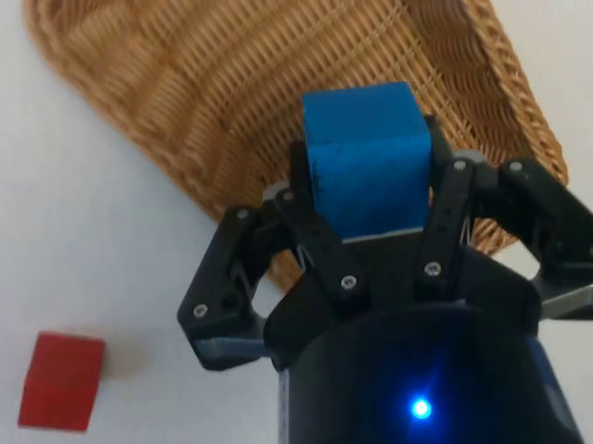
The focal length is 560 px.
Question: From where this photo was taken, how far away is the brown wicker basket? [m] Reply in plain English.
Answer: Somewhere near 0.337 m.

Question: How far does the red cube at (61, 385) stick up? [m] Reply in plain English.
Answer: It's 0.050 m tall.

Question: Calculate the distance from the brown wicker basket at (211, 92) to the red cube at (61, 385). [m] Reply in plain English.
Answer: Just about 0.233 m.

